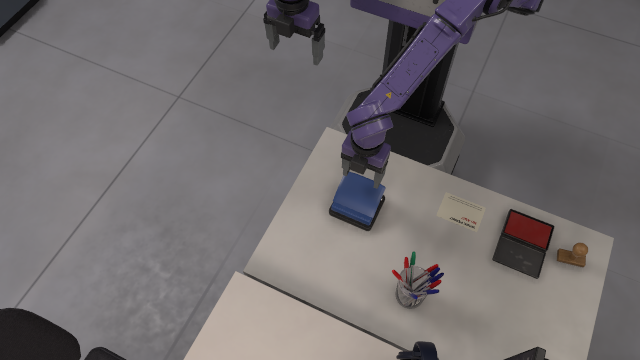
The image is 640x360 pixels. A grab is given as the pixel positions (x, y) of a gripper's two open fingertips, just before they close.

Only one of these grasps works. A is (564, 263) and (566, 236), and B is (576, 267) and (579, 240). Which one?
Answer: B

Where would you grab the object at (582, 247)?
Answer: [[565, 245], [589, 258]]

